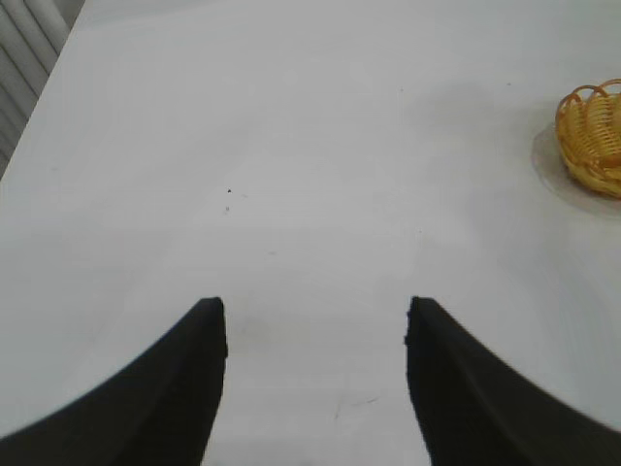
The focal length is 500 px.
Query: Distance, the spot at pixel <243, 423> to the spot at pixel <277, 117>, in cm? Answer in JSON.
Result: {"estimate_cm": 27.4}
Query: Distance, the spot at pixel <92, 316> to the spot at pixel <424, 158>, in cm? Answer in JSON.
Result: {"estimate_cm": 29.5}
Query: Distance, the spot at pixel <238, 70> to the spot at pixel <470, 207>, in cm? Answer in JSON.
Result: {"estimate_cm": 27.0}
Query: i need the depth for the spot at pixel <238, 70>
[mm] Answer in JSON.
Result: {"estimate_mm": 513}
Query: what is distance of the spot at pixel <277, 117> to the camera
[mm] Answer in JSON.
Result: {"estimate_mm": 473}
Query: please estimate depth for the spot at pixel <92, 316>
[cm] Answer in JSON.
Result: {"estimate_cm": 35.5}
